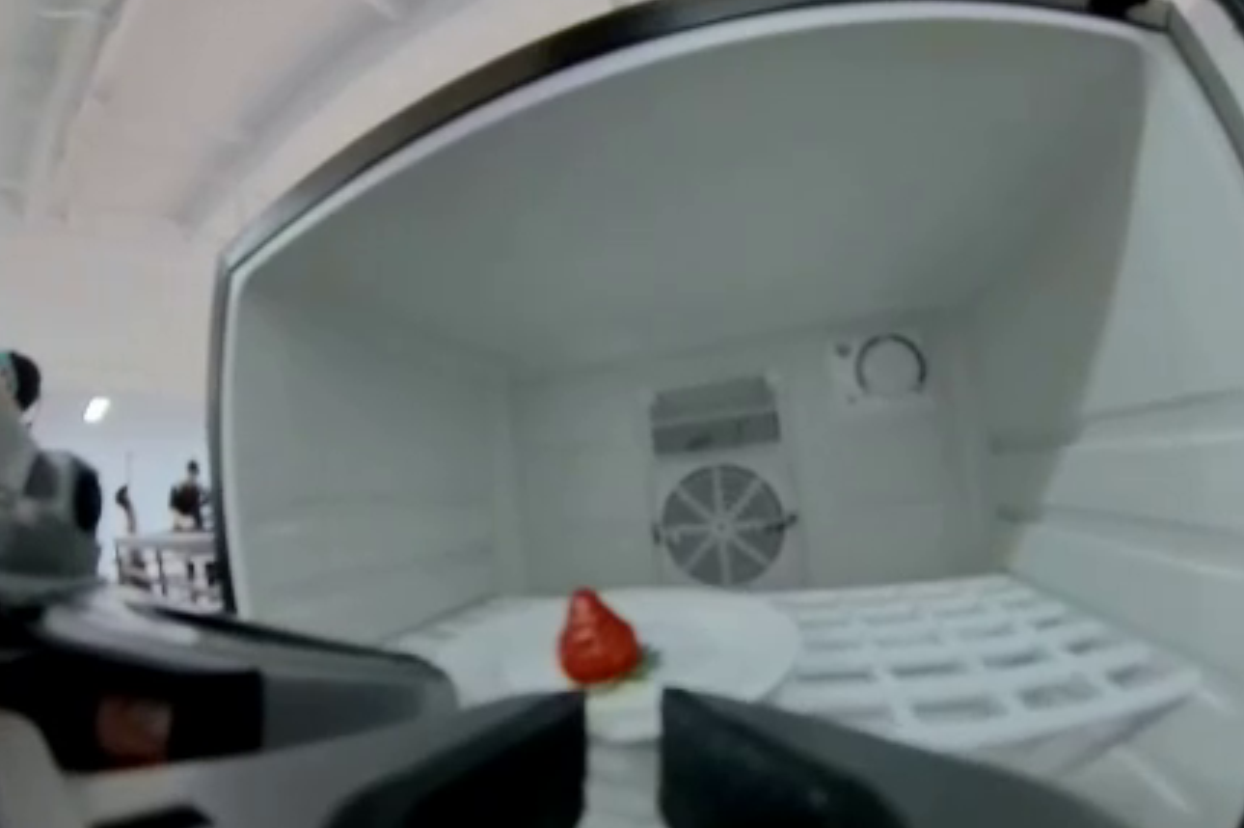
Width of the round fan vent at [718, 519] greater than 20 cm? No.
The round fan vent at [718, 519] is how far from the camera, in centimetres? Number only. 28.0
